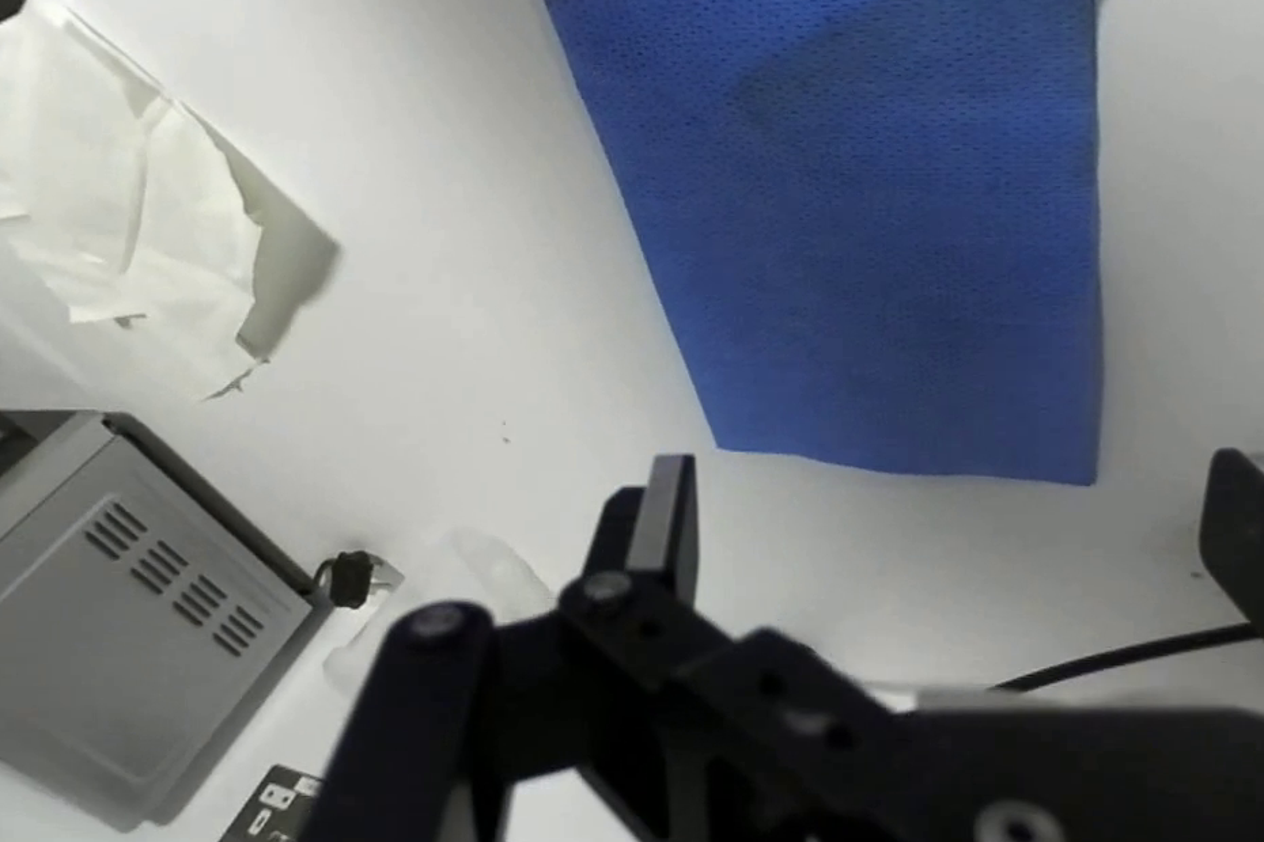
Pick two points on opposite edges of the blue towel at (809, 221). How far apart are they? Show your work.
Actual size ≈ 19.3 cm
Endpoints: (637, 229), (1096, 210)
Apparent size = √((1096 − 637)² + (229 − 210)²) = 459 px
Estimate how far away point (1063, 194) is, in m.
0.325
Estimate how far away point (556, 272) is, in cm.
46.1
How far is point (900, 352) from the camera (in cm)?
40.9
